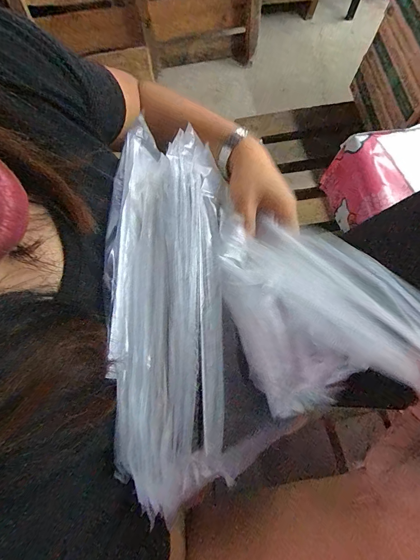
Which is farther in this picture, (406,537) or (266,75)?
(266,75)

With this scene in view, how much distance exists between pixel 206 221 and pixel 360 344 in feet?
0.56

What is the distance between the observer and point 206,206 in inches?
11.57

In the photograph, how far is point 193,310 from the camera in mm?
258

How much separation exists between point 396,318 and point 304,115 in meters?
1.43

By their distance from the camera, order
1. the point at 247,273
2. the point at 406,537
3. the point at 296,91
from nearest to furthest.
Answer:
the point at 406,537, the point at 247,273, the point at 296,91

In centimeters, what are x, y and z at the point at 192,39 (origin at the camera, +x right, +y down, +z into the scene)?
(-8.4, -112.5, 138.8)

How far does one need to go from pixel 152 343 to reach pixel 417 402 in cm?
20.6

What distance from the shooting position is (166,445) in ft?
0.73

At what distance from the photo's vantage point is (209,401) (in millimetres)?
235

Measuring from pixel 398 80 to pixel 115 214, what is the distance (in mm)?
1158

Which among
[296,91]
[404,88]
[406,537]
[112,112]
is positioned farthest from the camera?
[296,91]

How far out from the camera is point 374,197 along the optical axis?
1.407ft

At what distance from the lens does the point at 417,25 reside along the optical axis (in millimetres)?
882

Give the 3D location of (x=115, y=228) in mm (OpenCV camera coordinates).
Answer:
(-85, -46, 267)

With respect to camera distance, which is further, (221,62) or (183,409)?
(221,62)

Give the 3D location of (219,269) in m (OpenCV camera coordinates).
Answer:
(0.009, -0.009, 0.271)

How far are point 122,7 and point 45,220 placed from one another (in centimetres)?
151.9

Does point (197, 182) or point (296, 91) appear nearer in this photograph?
point (197, 182)

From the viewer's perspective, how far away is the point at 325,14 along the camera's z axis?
154.4 centimetres

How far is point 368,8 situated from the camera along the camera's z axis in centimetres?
154.1

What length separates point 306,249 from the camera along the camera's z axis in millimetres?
272

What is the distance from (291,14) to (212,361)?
6.595 feet
